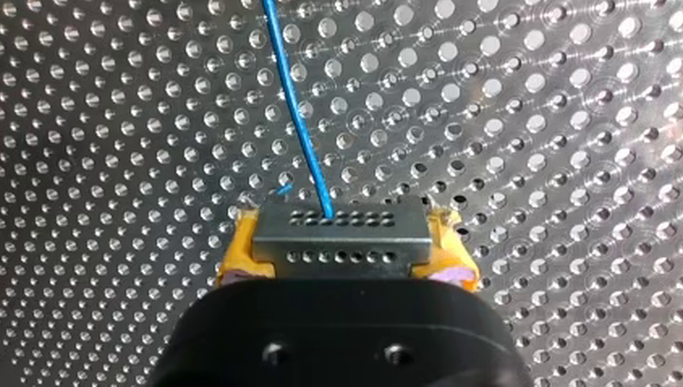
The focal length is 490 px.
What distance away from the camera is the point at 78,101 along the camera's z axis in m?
0.304

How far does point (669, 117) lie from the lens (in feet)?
0.739

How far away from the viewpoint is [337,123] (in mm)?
265

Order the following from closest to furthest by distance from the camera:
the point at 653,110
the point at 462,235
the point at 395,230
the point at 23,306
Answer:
the point at 395,230, the point at 653,110, the point at 462,235, the point at 23,306

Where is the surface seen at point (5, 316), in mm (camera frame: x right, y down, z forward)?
(-269, 99, 390)

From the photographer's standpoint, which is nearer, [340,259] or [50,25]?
[340,259]

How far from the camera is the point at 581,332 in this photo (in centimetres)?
27.3

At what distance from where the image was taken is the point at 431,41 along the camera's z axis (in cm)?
24.0

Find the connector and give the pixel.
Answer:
(339, 224)

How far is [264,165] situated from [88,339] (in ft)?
0.708

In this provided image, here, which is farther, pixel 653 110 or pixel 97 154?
pixel 97 154

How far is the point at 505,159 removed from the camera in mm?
249

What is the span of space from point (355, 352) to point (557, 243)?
216 millimetres

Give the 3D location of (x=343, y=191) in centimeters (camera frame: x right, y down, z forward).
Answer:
(0.1, -0.1, 27.8)

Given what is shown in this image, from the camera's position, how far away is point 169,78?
11.16 inches

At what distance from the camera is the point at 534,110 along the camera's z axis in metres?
0.238

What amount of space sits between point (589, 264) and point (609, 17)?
12.3 cm

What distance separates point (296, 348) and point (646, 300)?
9.89 inches

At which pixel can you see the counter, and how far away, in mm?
(564, 120), 237 mm
